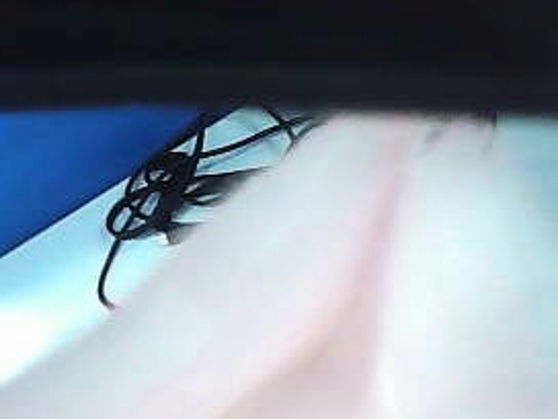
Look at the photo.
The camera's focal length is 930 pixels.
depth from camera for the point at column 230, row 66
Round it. 0.08 m
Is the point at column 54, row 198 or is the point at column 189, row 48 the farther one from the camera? the point at column 54, row 198
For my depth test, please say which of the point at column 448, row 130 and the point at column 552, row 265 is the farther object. the point at column 448, row 130
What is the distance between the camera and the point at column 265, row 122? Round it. 0.67 m
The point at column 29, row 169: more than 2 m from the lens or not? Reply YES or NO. NO
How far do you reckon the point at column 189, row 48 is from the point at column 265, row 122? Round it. 0.59 m
